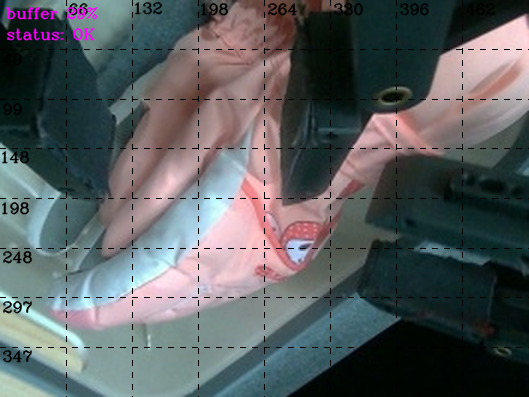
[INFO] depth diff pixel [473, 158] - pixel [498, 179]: 0.135 meters
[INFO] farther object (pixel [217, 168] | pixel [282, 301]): pixel [282, 301]
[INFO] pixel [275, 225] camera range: 0.149 meters
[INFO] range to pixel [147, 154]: 0.156 meters
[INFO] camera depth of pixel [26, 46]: 0.073 meters
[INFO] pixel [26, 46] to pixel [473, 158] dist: 0.215 meters
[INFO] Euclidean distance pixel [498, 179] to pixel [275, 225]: 0.074 meters
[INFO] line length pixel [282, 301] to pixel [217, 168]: 0.122 meters
